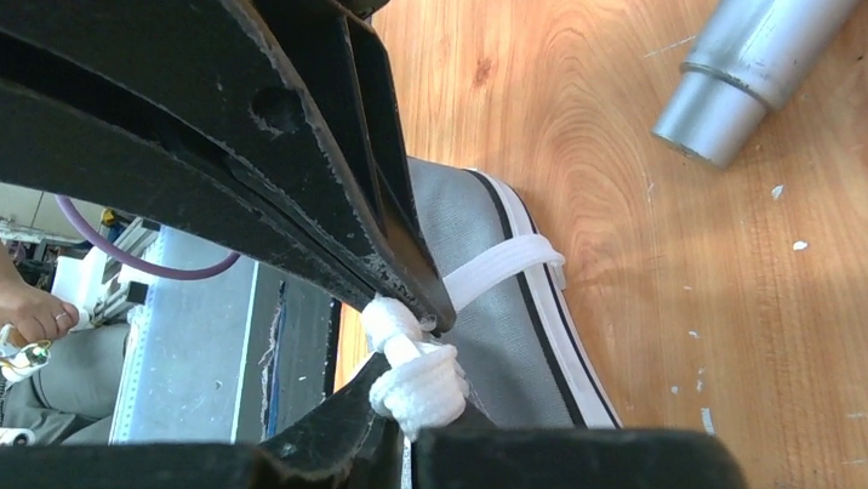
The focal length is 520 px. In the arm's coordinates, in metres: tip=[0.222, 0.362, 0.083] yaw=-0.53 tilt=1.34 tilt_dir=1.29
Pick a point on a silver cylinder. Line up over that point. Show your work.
Silver cylinder: pixel (765, 37)
Where the gripper would land: (487, 368)
Error right in the picture: about 0.096 m
Error up in the picture: about 0.076 m
Picture right, in the arm's axes = (cos(yaw), sin(yaw)) = (cos(-0.53), sin(-0.53)) = (0.863, -0.506)
Picture up, in the arm's axes = (-sin(yaw), cos(yaw)) = (0.506, 0.863)
Move = error right * picture right + error up * picture up = 0.096 * (0.863, -0.506) + 0.076 * (0.506, 0.863) = (0.121, 0.017) m
Target = tip + move = (0.222, 0.362) + (0.121, 0.017) = (0.343, 0.379) m
Distance to move = sqrt(0.121^2 + 0.017^2) = 0.122 m
Lined up already (within 0.02 m)? 0.122 >= 0.02, so no
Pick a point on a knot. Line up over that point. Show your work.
Knot: pixel (418, 393)
Where the gripper would land: (487, 368)
Error right in the picture: about 0.037 m (measured in the arm's xy plane; from this camera angle, the point appears left of the landing spot)
Error up in the picture: about -0.019 m
Picture right, in the arm's axes = (cos(yaw), sin(yaw)) = (cos(-0.53), sin(-0.53)) = (0.863, -0.506)
Picture up, in the arm's axes = (-sin(yaw), cos(yaw)) = (0.506, 0.863)
Move = error right * picture right + error up * picture up = 0.037 * (0.863, -0.506) + (-0.019) * (0.506, 0.863) = (0.022, -0.035) m
Target = tip + move = (0.222, 0.362) + (0.022, -0.035) = (0.244, 0.327) m
Distance to move = sqrt(0.022^2 + (-0.035)^2) = 0.041 m
Lined up already (within 0.02 m)? 0.041 >= 0.02, so no
